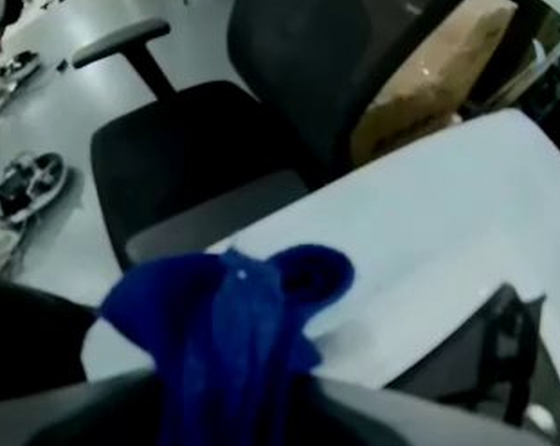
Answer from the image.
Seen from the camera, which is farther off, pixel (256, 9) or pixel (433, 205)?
Pixel (256, 9).
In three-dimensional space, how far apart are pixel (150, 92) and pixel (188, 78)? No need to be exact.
Roughly 0.24m.
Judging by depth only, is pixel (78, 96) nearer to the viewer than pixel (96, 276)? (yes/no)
No.
